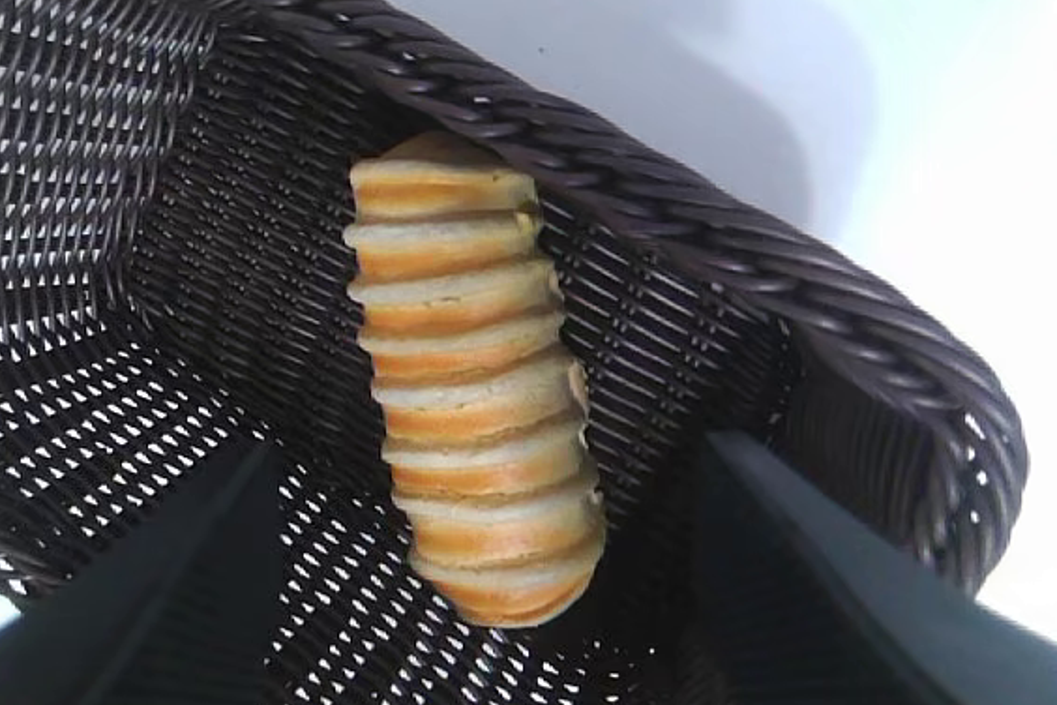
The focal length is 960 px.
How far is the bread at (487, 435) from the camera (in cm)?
26.7
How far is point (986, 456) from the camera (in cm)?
18.1
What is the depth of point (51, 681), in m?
0.069
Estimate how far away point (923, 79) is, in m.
0.287
